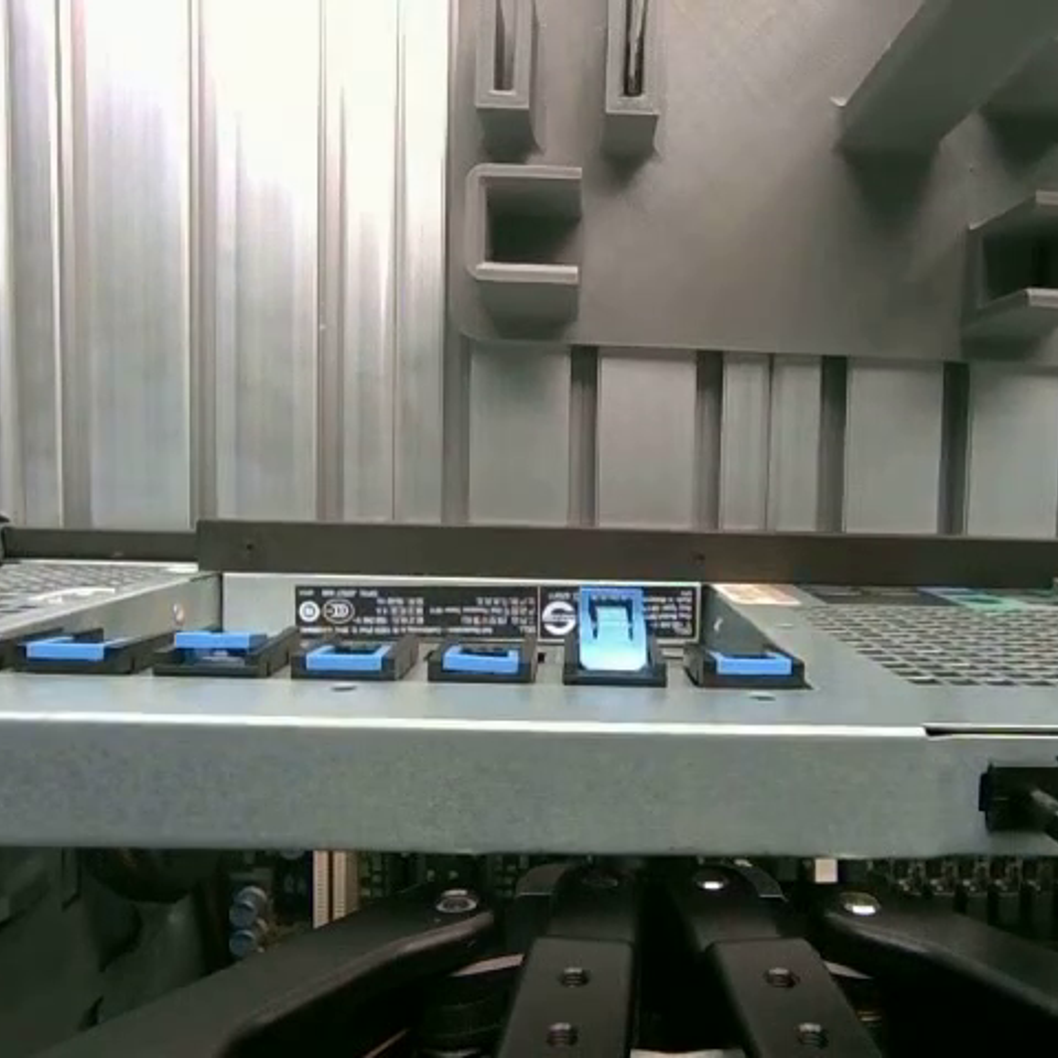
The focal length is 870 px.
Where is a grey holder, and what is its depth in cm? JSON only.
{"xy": [1052, 263], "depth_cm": 25.7}
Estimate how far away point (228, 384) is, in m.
0.27
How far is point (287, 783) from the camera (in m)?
0.11
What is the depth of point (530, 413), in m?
0.27
